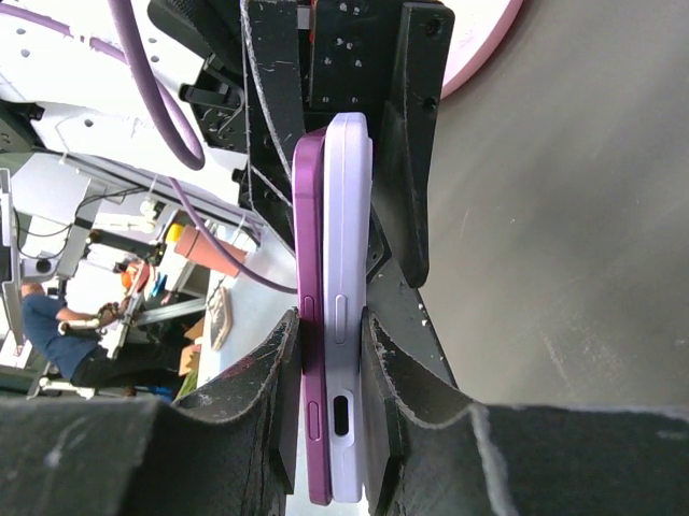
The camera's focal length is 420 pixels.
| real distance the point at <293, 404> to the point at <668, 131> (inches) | 10.5 |
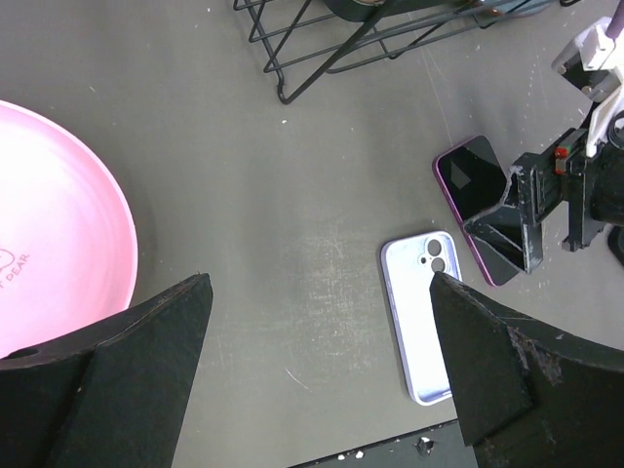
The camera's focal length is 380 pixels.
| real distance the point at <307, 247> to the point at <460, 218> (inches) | 6.3 |
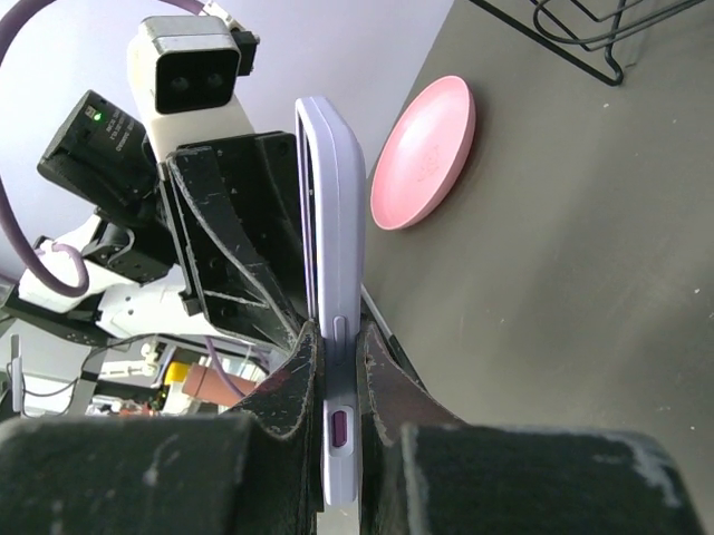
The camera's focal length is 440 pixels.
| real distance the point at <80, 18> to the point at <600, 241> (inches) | 27.2 |
